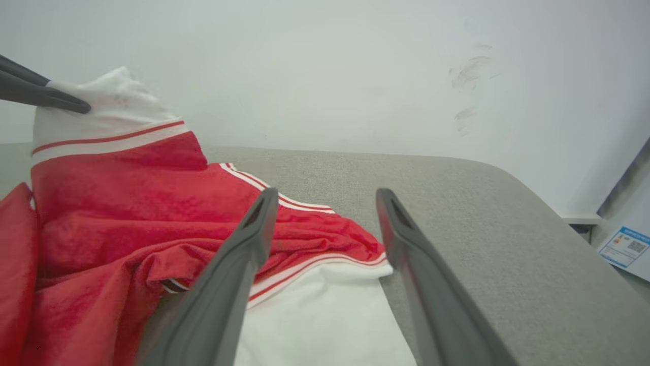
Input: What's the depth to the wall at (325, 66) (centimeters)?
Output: 53.9 cm.
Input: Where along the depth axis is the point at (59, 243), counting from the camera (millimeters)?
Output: 185 mm.
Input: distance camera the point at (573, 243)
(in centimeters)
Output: 26.2 cm.
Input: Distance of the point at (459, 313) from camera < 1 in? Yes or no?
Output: No.
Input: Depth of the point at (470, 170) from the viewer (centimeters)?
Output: 39.8 cm.
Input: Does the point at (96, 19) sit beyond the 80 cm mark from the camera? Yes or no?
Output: No.
